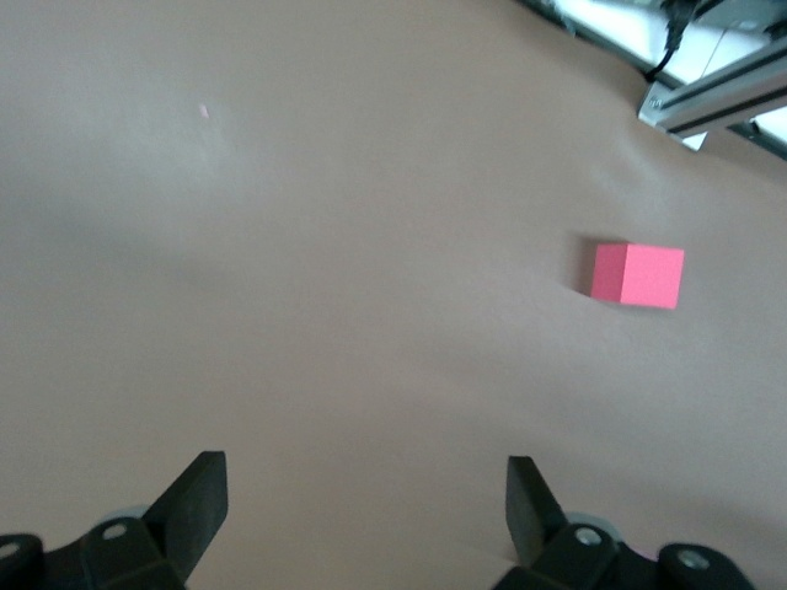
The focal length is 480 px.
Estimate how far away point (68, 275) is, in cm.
47.8
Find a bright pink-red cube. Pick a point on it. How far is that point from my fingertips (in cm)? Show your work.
Where the fingertips would meet: at (367, 480), depth ~ 16.4 cm
Bright pink-red cube: at (632, 273), depth ~ 47.0 cm
Ahead = object depth - fingertip depth = 47.0 - 16.4 = 30.6 cm
Right of the fingertips ~ 24.3 cm
Down from the fingertips ~ -8.9 cm
Total distance = sqrt(ahead**2 + right**2 + down**2) = sqrt(30.6**2 + 24.3**2 + (-8.9)**2) = 40.1 cm
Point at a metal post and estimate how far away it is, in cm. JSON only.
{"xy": [747, 89], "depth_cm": 39.2}
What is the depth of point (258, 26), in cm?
46.8
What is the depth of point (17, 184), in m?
0.464
